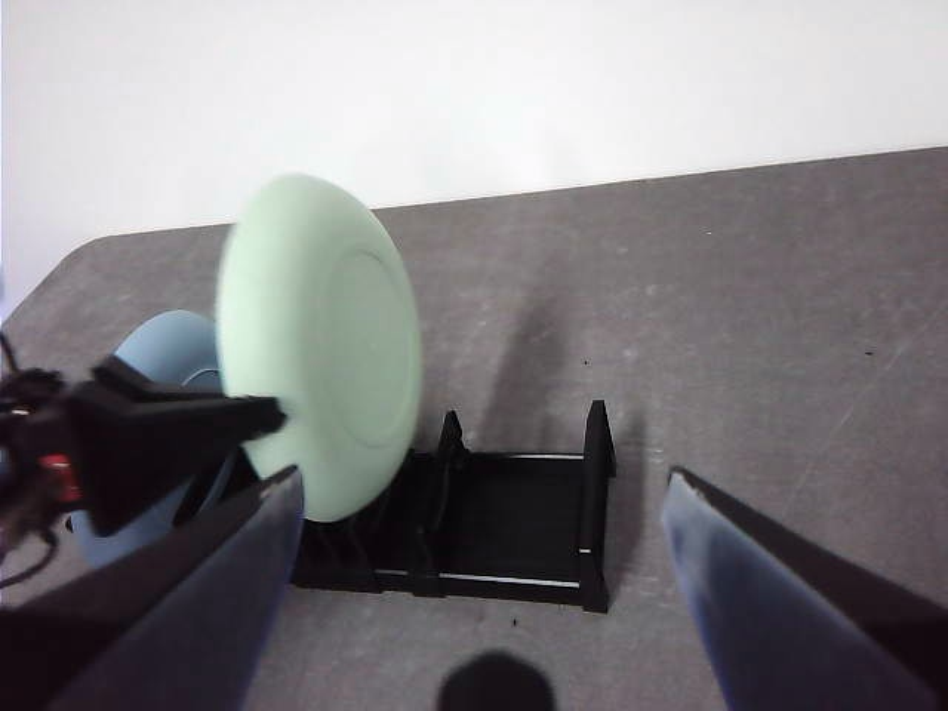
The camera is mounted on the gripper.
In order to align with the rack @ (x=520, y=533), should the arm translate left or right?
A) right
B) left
A
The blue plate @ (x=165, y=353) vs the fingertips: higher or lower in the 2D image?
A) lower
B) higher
B
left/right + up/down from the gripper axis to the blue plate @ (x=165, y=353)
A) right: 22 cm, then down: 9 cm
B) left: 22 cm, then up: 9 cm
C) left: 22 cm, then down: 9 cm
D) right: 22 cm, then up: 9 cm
C
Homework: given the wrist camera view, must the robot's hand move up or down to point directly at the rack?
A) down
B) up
A
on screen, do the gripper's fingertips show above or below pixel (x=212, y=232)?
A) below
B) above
A
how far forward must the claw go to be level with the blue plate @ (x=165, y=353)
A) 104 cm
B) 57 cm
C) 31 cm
C
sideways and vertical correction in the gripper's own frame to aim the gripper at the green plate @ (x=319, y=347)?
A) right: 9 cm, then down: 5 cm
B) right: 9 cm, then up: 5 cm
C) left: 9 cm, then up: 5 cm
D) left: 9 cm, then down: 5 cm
D
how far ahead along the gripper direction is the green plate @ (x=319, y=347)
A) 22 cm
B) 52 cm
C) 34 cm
A
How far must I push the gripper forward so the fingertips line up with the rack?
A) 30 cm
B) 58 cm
A
